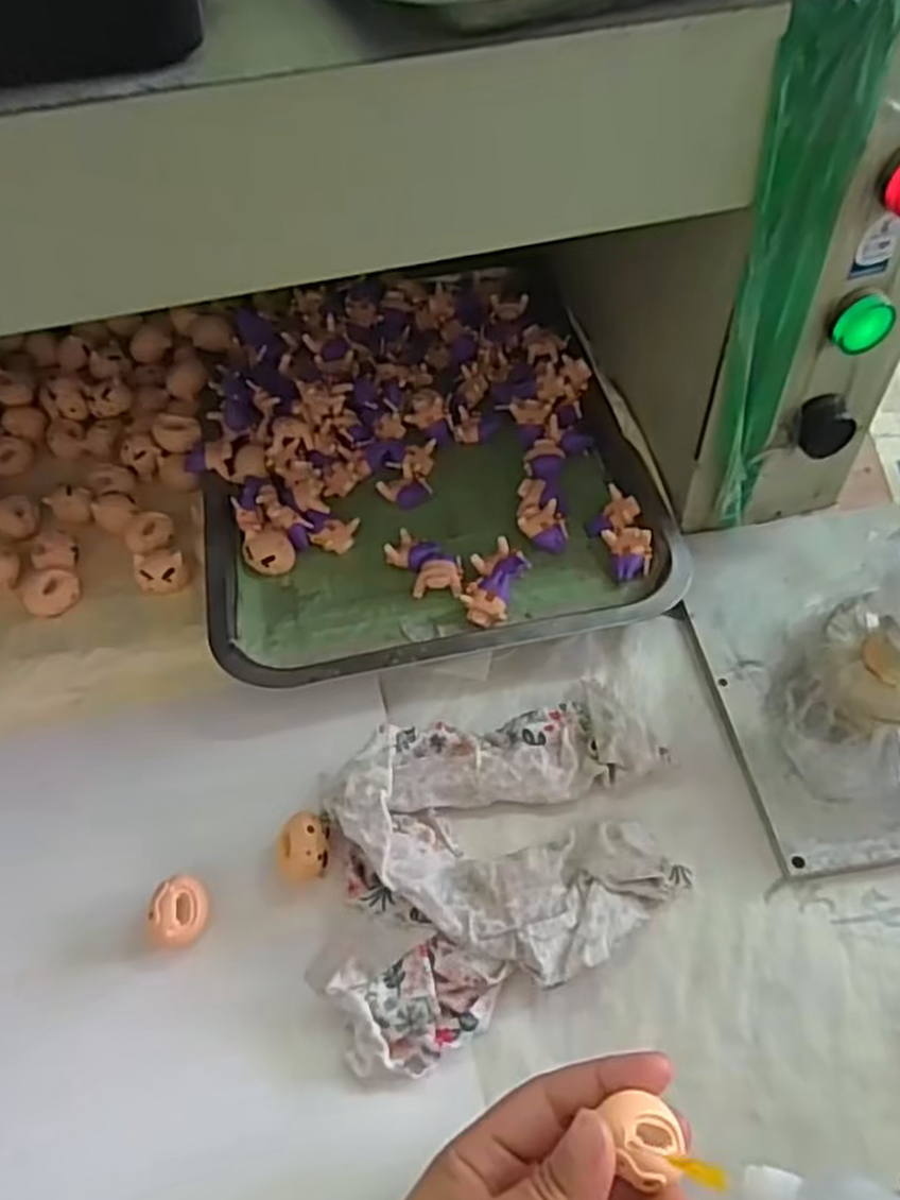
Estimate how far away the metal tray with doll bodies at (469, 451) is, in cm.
52.6
